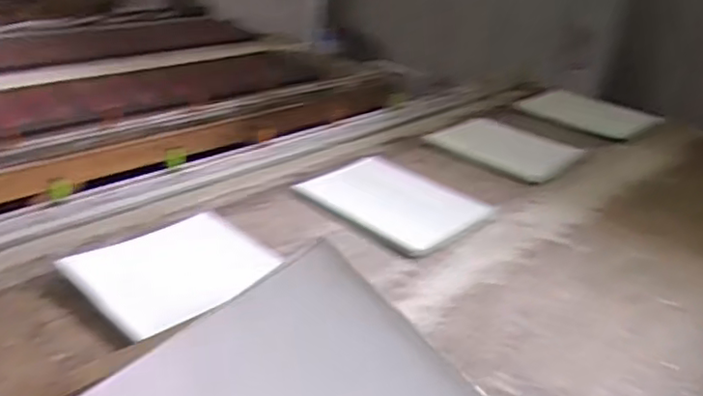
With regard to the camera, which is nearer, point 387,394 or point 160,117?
point 387,394

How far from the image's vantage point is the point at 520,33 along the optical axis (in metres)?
1.870

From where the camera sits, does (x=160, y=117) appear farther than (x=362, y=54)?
No

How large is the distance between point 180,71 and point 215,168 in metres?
0.752

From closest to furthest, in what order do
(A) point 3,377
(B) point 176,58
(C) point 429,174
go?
(A) point 3,377 < (C) point 429,174 < (B) point 176,58

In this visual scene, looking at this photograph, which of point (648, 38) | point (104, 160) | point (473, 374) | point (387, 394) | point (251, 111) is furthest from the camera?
point (648, 38)

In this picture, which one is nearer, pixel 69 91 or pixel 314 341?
pixel 314 341

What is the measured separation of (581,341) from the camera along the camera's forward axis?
787 millimetres

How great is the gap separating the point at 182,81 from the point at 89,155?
507 mm

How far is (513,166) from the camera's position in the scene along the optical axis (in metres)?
1.254

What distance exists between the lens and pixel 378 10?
2.580m

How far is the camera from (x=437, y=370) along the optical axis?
15.81 inches

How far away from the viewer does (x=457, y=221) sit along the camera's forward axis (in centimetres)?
104.0

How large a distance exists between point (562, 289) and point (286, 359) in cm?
57.7

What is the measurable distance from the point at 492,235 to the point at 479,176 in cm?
17.5

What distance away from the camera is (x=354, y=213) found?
1067 mm

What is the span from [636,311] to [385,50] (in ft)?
6.440

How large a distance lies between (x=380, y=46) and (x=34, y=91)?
1.470m

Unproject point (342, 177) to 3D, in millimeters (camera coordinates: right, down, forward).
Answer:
(-16, -36, 1137)

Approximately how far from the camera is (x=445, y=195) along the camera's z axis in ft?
3.582

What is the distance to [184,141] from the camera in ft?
4.619

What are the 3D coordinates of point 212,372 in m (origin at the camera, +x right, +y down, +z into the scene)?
(-0.081, 0.102, 0.379)

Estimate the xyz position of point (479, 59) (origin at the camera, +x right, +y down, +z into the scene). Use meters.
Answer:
(0.389, -0.421, 1.968)
